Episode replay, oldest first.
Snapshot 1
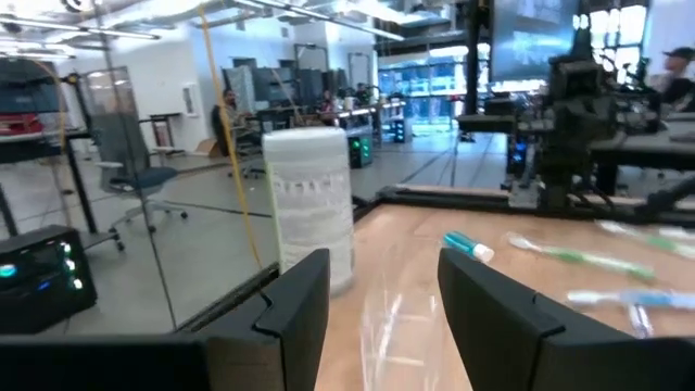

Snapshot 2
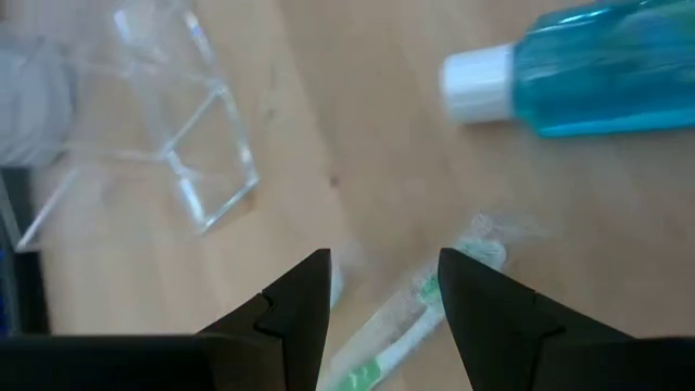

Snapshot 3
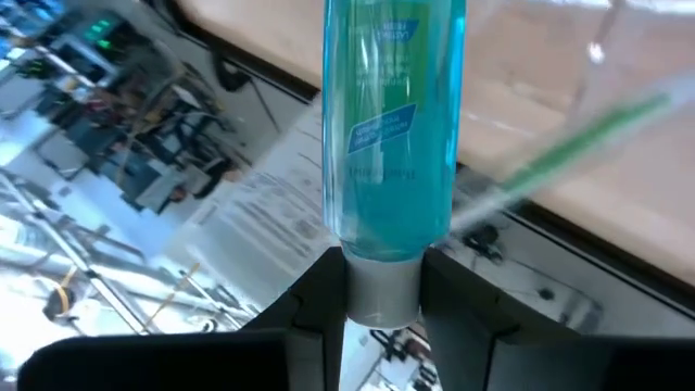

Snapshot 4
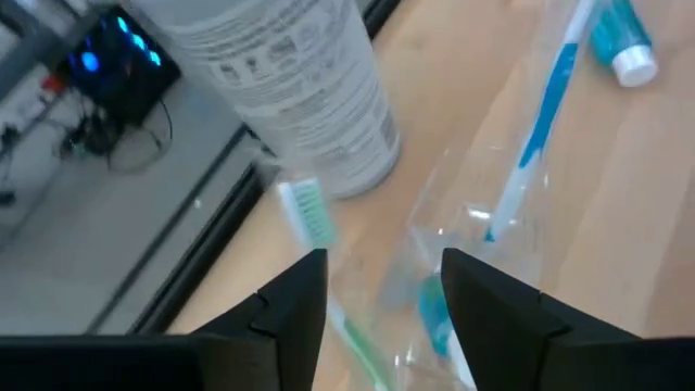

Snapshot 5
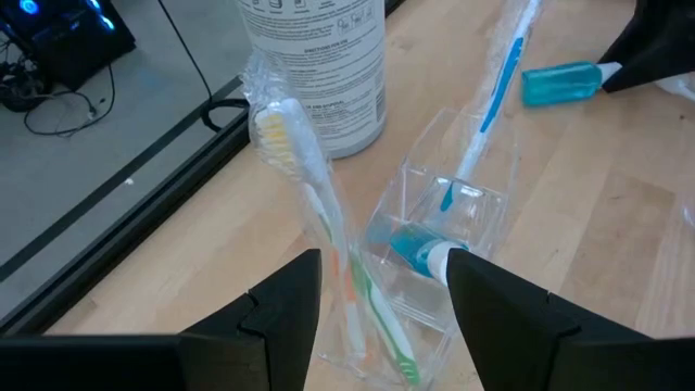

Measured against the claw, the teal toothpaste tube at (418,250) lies right.
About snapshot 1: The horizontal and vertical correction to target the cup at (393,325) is 1.5 inches to the right and 8.4 inches down.
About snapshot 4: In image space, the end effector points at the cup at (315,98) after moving up.
